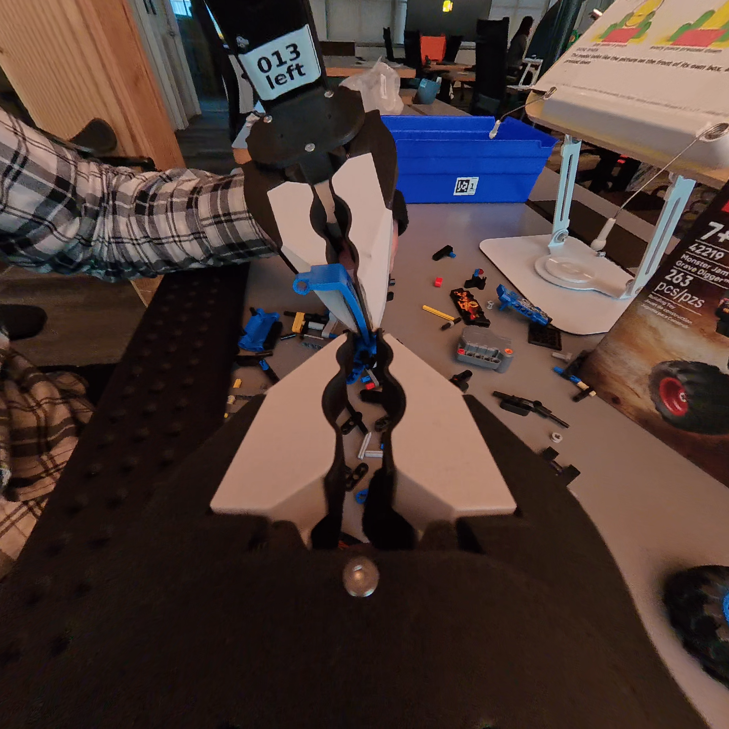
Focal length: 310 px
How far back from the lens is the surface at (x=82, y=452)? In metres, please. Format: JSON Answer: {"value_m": 0.210}
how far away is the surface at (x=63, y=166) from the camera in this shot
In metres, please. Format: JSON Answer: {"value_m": 0.280}
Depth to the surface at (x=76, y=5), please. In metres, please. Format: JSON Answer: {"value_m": 0.458}
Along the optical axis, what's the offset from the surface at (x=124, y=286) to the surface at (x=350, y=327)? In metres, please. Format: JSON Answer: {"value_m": -1.513}
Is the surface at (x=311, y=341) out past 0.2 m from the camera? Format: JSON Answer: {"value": true}
